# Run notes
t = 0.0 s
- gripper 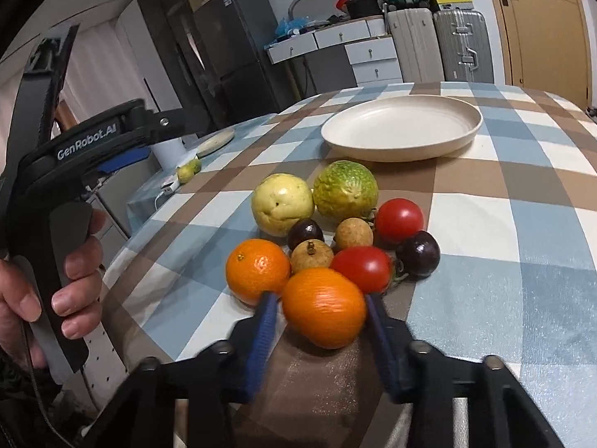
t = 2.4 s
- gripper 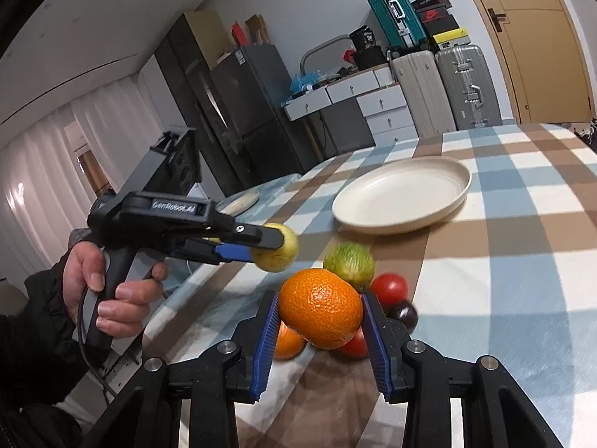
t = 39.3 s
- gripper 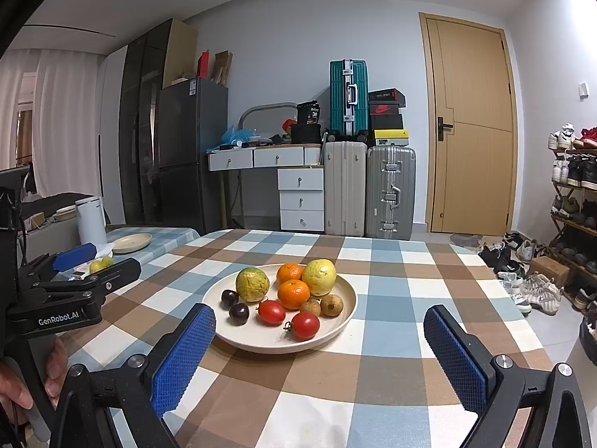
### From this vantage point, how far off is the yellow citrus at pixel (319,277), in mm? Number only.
332

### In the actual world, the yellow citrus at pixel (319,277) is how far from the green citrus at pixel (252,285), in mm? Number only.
88

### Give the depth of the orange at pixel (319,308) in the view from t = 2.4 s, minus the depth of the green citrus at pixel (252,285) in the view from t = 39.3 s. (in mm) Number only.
-210

